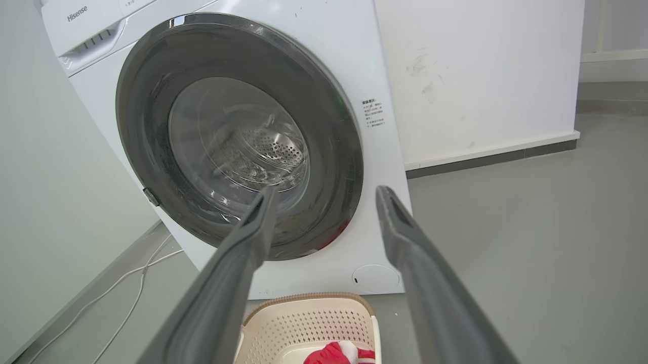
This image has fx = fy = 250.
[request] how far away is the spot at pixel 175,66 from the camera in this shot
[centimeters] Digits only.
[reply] 40.4
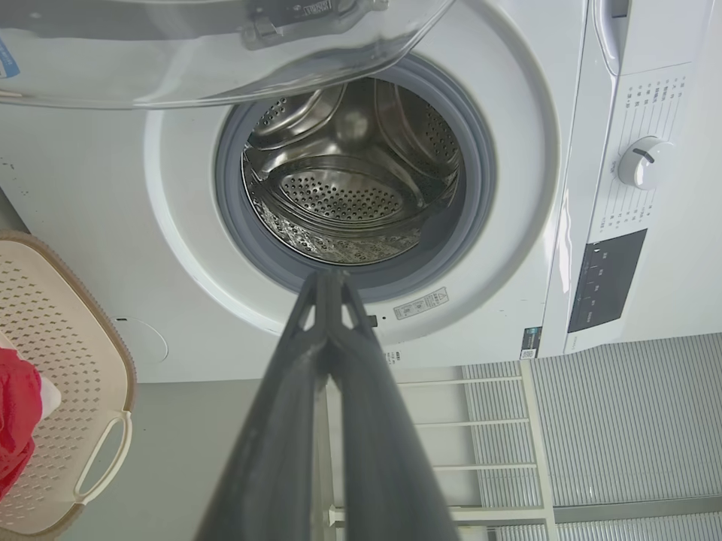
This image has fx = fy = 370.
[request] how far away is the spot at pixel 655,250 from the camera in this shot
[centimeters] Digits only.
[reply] 52.2
